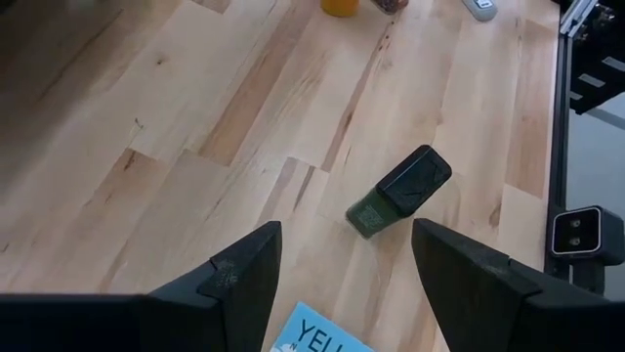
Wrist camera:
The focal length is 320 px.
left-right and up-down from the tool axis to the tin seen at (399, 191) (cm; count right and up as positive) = (+4.8, -2.7)
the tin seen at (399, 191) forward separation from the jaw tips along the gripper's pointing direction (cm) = 10.6
